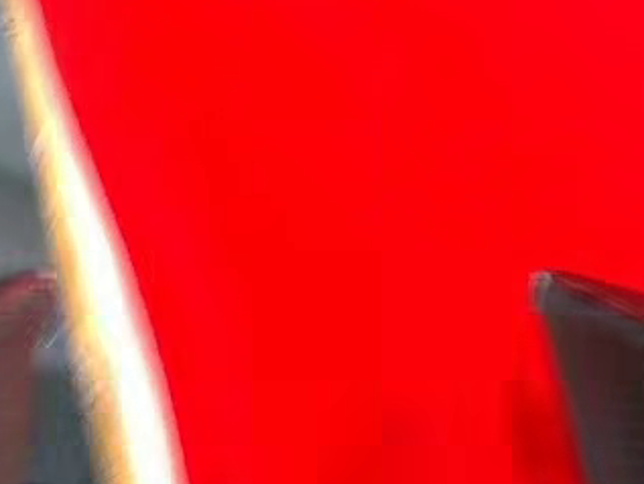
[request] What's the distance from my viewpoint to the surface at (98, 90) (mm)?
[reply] About 188 millimeters from the camera.
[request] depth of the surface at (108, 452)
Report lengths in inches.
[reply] It's 5.3 inches away.
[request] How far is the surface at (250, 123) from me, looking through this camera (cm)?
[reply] 18.2 centimeters, roughly.
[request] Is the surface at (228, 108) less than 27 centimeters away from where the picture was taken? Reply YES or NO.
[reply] YES.
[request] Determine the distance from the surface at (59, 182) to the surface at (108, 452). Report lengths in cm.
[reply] About 6.8 centimeters.
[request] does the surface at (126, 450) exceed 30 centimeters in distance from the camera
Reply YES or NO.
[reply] NO.
